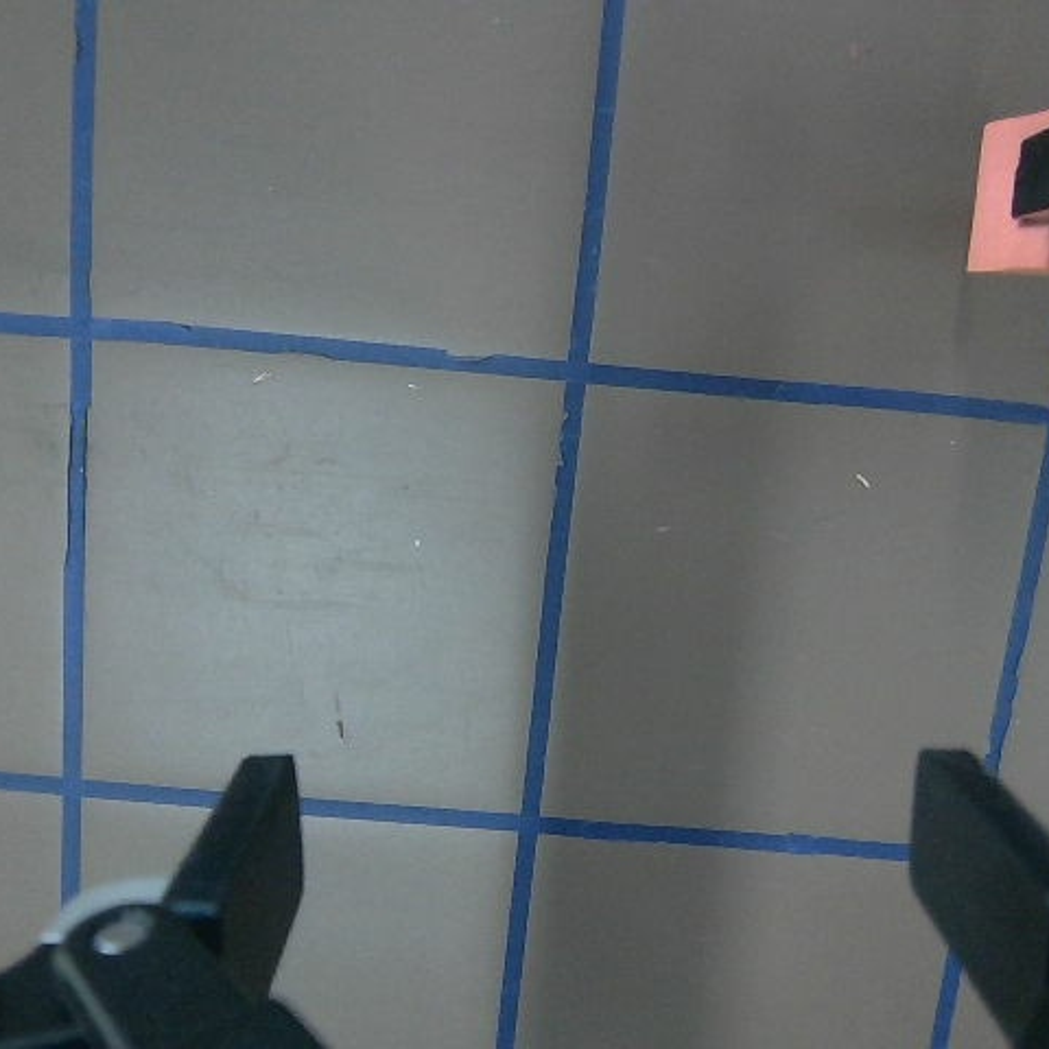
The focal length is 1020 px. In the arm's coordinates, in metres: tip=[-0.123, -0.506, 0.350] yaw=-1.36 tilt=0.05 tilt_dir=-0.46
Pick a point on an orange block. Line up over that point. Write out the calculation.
Orange block: at (1006, 245)
Going straight down, the gripper lands at: (547, 483)
Error right in the image ≈ 0.192 m
Error up in the image ≈ 0.104 m
Image right, in the arm's axes = (cos(yaw), sin(yaw)) = (cos(-1.36), sin(-1.36)) = (0.209, -0.978)
Image up, in the arm's axes = (-sin(yaw), cos(yaw)) = (0.978, 0.209)
Move = error right · image right + error up · image up = 0.192 · (0.209, -0.978) + 0.104 · (0.978, 0.209) = (0.142, -0.166) m
Goal = tip + move = (-0.123, -0.506) + (0.142, -0.166) = (0.019, -0.672) m
Distance to move = √(0.142² + (-0.166)²) = 0.218 m
Lined up before moving (within 0.02 m)? 0.218 ≥ 0.02, so no
